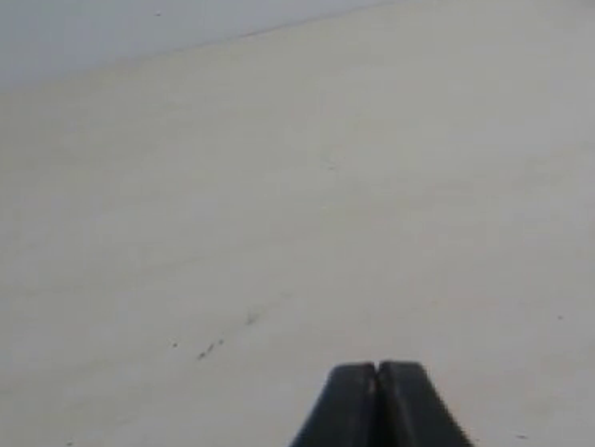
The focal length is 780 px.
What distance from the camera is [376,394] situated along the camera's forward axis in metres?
0.10

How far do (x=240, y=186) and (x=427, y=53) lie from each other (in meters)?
0.19

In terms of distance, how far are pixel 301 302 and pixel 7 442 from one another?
14.4cm

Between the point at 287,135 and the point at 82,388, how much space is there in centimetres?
21.9

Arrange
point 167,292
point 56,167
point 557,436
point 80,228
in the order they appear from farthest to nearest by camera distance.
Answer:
point 56,167 > point 80,228 > point 167,292 > point 557,436

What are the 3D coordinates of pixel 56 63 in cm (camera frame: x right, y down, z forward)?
(-19.3, -13.0, 66.0)

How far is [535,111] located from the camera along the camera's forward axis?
48.9cm

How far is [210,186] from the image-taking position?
49.5cm

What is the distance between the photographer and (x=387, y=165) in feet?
1.56

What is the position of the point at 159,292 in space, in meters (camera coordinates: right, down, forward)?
(-0.072, 0.036, 0.424)

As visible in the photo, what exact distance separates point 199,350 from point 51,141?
0.26m

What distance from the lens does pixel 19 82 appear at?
2.183ft

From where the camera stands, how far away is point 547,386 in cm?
32.1

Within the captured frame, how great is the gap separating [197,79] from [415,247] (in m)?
0.28

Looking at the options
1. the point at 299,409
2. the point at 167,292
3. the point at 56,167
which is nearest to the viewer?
the point at 299,409

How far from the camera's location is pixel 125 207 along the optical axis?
496 mm

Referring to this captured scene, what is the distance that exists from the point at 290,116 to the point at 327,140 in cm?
4.6

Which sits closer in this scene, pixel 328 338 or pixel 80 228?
pixel 328 338

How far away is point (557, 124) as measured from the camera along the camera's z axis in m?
0.47

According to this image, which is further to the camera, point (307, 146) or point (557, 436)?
point (307, 146)

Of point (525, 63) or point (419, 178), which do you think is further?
point (525, 63)

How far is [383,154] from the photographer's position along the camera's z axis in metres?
0.49

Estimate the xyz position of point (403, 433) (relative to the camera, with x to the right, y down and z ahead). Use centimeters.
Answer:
(1.3, 2.5, 9.3)
